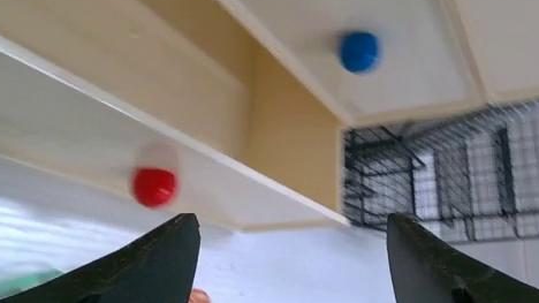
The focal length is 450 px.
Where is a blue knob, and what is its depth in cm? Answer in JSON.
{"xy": [358, 46], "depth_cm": 19.8}
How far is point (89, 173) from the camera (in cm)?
19.6
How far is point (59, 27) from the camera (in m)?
0.20
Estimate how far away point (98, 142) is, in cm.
15.9
